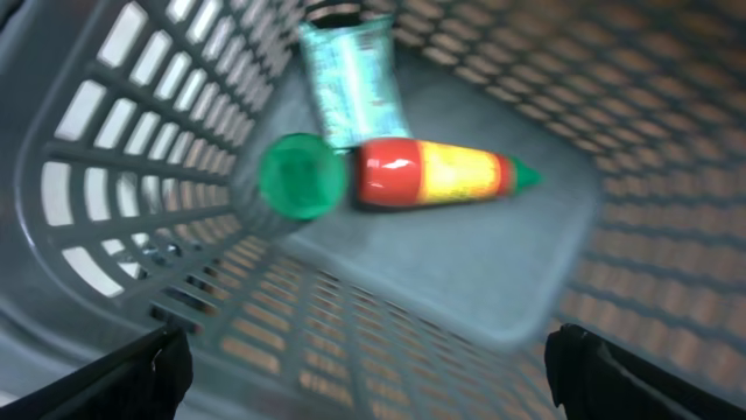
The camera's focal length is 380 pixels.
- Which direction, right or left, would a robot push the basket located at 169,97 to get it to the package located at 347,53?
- right
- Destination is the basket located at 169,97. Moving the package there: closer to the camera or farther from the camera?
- closer
